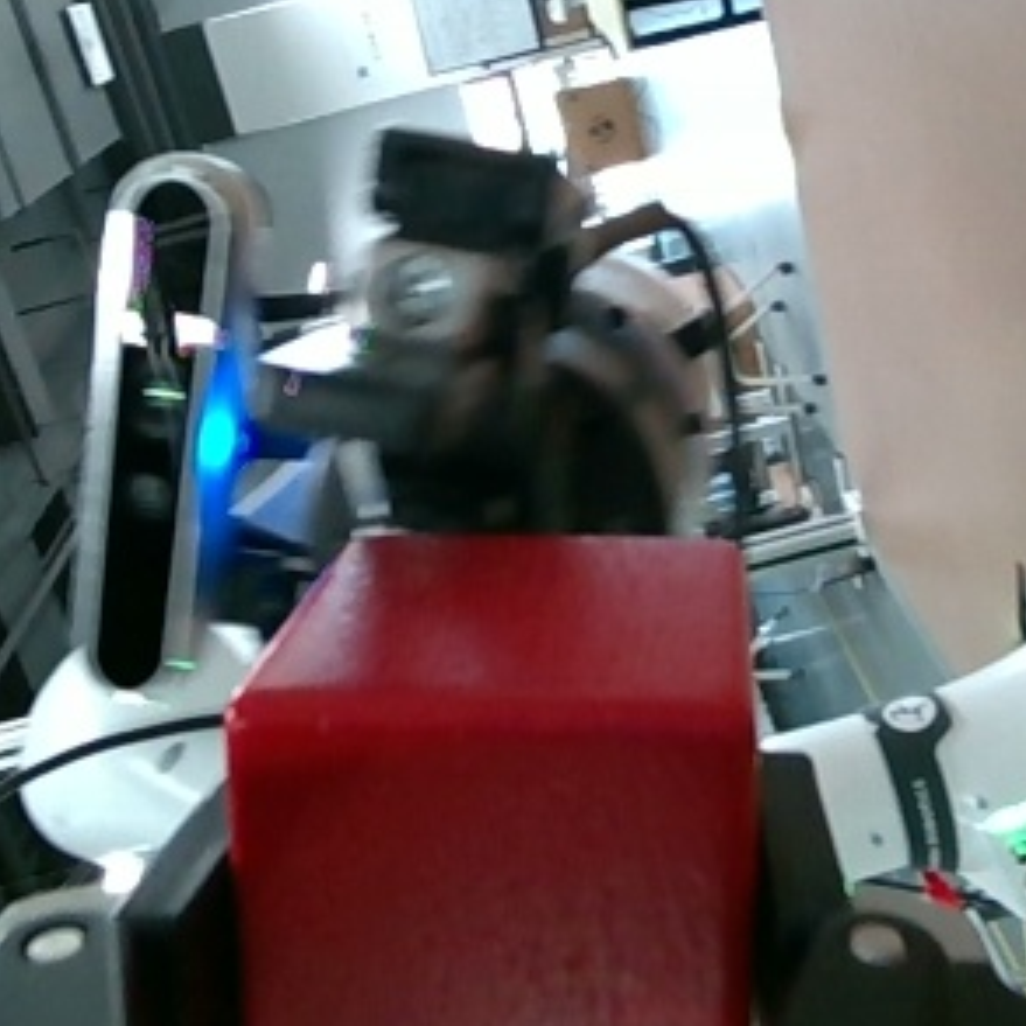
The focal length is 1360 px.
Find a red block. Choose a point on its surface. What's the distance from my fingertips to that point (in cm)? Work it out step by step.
Where the fingertips would meet: at (528, 824), depth ≈ 16.4 cm
Red block: at (495, 737), depth ≈ 12.5 cm
Forward = object depth - fingertip depth = 12.5 - 16.4 = -3.9 cm
Right of the fingertips ≈ -0.1 cm
Down from the fingertips ≈ -2.2 cm
Distance = sqrt(forward^2 + right^2 + down^2) = sqrt((-3.9)^2 + (-0.1)^2 + (-2.2)^2) = 4.5 cm
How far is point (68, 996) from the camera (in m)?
0.11
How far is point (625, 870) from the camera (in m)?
0.13
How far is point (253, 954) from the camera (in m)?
0.13
